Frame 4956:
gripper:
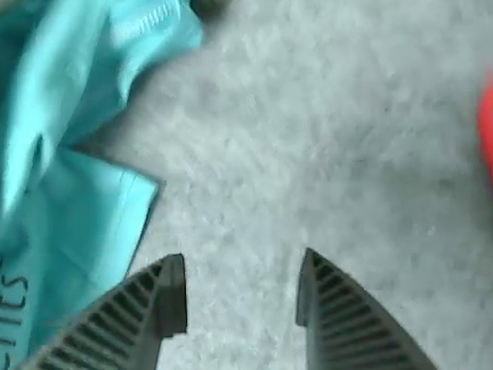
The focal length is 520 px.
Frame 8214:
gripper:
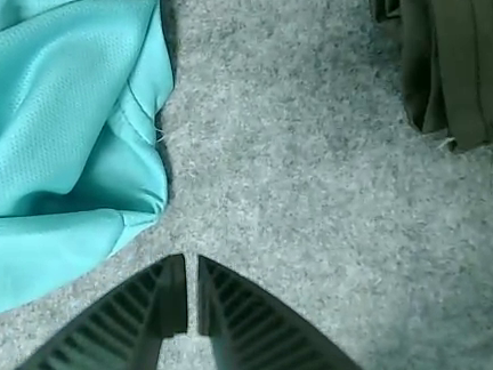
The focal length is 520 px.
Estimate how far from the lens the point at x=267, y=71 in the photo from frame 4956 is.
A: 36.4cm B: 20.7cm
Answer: B
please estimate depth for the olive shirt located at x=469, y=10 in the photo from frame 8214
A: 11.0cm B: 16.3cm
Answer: B
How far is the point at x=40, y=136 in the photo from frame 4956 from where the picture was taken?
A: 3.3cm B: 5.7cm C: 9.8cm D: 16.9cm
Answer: D
